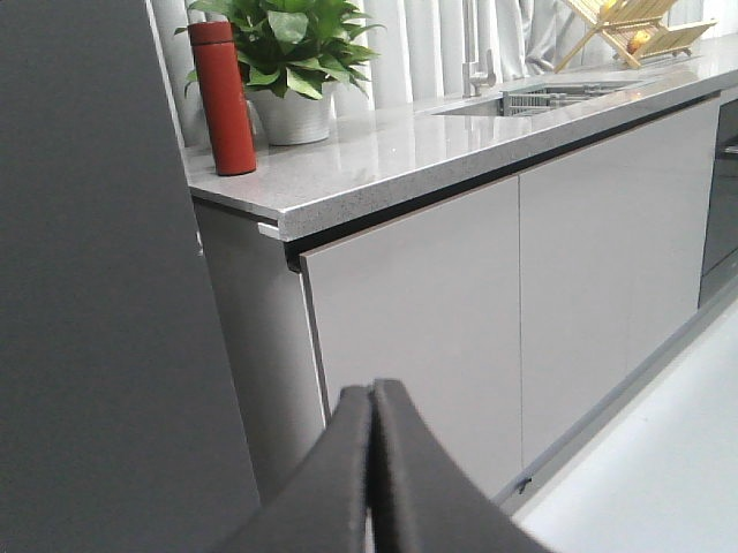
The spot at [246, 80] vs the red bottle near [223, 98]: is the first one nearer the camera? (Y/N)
N

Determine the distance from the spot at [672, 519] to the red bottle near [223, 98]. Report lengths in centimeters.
~130.3 centimeters

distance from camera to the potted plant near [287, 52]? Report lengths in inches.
~43.6 inches

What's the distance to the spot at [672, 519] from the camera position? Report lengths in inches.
~50.7 inches

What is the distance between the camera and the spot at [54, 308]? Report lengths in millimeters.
~503 millimeters

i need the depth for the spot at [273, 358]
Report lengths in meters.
~0.888 meters

